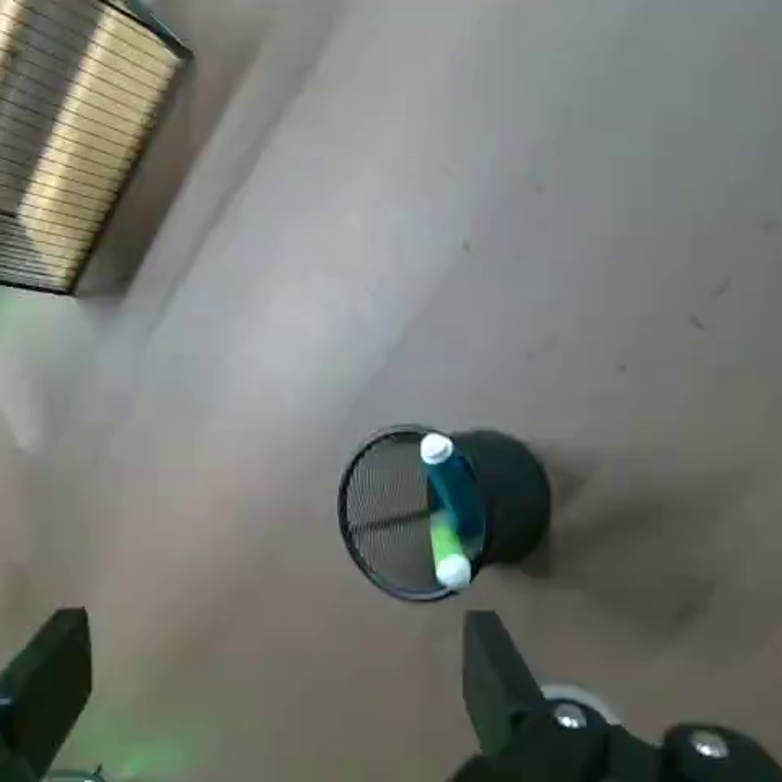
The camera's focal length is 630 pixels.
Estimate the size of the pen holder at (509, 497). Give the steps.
True size: about 12.5 cm
Edges: (338, 514), (549, 514)
Size in pixels = 549 - 338 = 211 px
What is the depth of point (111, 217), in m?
0.677
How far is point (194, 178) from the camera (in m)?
0.592
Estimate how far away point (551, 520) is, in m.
0.372
